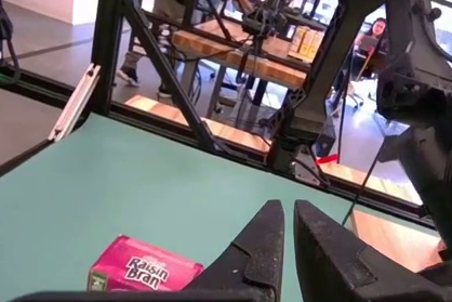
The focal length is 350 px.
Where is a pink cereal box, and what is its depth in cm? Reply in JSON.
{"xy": [135, 267], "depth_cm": 25.1}
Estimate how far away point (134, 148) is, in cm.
61.4
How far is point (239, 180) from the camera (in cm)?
63.5
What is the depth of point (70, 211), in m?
0.438
